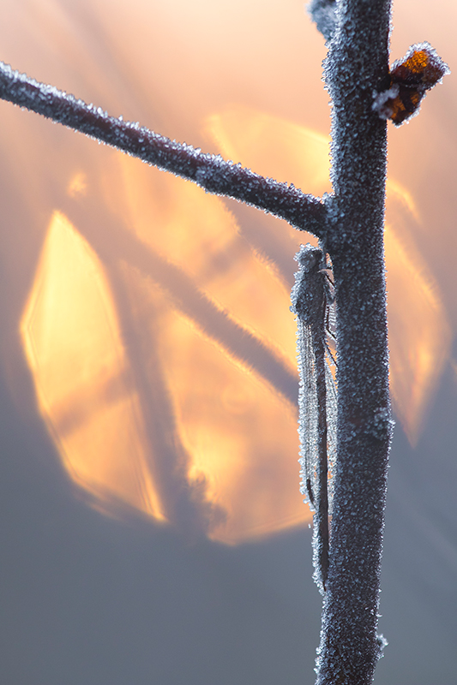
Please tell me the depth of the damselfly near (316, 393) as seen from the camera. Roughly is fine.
Roughly 6cm.
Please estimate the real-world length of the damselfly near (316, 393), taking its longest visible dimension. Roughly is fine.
Roughly 4cm.
